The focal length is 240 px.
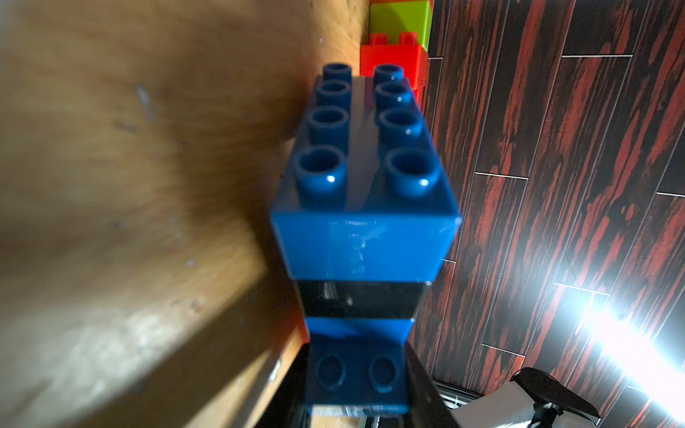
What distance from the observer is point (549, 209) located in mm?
532

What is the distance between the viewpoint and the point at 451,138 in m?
0.557

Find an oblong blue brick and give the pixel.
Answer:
(364, 148)

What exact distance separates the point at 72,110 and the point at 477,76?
62.8 cm

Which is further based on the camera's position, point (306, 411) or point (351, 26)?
point (351, 26)

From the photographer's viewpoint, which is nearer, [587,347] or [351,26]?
[351,26]

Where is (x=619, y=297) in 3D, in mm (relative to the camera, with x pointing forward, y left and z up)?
(533, -601, -170)

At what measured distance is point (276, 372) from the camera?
0.298ft

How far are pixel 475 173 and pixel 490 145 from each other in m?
0.064

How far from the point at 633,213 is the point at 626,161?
4.09 inches

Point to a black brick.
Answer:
(359, 298)

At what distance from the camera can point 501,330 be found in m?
0.641

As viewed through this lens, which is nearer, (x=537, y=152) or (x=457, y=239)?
(x=537, y=152)

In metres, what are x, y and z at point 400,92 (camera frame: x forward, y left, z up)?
(0.073, -0.015, 0.035)

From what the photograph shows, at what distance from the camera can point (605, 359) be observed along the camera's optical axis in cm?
57.7

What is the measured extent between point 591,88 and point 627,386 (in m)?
0.661

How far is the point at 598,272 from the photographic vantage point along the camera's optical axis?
0.534 meters

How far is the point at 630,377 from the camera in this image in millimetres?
571

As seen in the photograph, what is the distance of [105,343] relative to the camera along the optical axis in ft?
0.116
